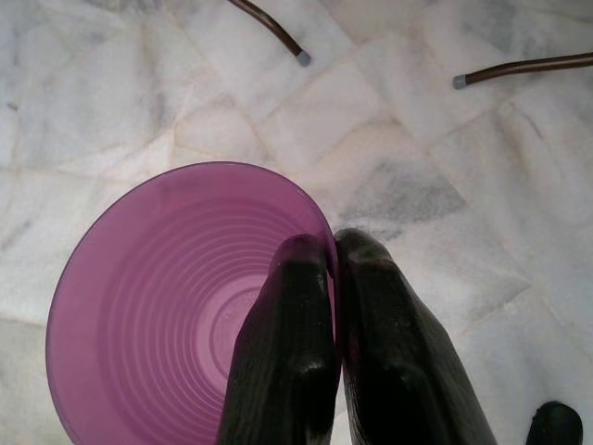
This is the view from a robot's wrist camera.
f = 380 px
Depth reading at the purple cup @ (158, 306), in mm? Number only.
131
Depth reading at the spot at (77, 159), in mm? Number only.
851
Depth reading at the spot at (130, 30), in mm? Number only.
914
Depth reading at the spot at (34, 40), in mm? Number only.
936
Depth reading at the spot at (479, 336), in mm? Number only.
668
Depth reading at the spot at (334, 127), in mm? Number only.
806
